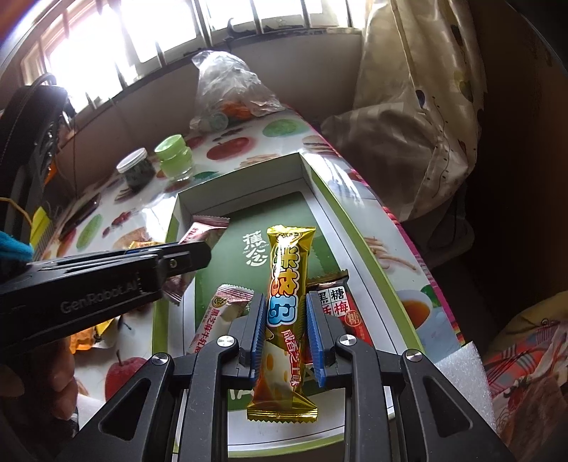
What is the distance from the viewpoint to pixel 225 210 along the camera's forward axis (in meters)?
0.24

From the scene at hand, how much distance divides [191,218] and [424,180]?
47.0 cm

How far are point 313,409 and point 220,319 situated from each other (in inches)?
3.16

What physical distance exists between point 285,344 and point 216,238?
0.09 meters

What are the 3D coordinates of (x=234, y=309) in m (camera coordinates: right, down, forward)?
(-0.033, 0.045, 0.139)

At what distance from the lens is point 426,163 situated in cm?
40.7

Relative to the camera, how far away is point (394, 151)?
1.452 ft

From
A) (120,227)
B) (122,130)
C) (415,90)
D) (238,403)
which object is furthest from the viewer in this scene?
(122,130)

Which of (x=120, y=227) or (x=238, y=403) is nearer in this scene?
(x=238, y=403)

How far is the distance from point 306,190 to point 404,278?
135 mm

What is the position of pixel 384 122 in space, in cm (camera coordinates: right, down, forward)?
(24.4, -28.9, 42.9)

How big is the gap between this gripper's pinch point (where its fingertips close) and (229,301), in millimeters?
39

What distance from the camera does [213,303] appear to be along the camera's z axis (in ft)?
0.47

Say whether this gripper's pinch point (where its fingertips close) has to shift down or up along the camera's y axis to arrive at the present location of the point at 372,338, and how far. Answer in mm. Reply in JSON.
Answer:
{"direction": "down", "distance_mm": 24}

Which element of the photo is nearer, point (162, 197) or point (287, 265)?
point (287, 265)

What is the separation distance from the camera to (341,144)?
1.749 feet

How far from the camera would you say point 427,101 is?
320 mm

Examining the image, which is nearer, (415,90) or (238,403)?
(238,403)

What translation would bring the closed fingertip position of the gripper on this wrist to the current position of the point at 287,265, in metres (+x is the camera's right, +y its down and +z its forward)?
(0.001, -0.022, 0.000)

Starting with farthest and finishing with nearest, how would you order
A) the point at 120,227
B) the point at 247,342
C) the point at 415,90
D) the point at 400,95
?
1. the point at 400,95
2. the point at 415,90
3. the point at 120,227
4. the point at 247,342

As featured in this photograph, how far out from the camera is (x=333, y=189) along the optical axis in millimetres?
229

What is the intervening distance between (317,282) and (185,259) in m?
0.08

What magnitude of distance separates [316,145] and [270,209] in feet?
0.49

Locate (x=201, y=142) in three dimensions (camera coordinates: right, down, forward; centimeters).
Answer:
(-18.1, -21.9, 42.4)

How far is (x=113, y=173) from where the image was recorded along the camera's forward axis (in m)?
0.49

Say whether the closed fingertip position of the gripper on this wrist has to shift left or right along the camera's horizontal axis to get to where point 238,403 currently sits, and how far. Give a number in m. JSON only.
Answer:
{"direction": "left", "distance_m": 0.029}

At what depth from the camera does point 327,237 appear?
0.595 feet
